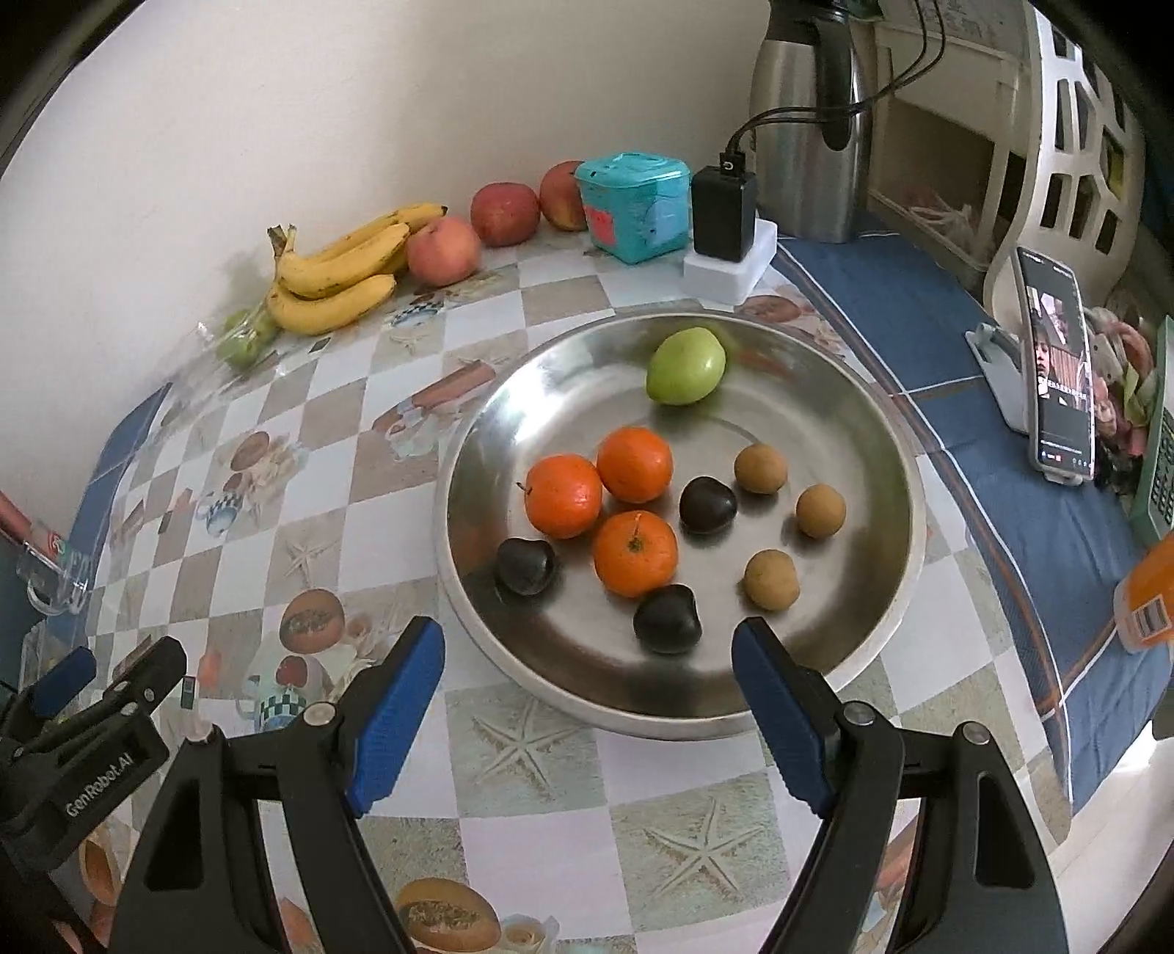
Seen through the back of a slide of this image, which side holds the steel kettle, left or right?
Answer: left
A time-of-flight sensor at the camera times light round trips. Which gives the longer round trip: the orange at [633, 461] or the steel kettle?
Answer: the steel kettle
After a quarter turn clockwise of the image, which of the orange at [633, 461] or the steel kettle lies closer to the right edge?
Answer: the steel kettle
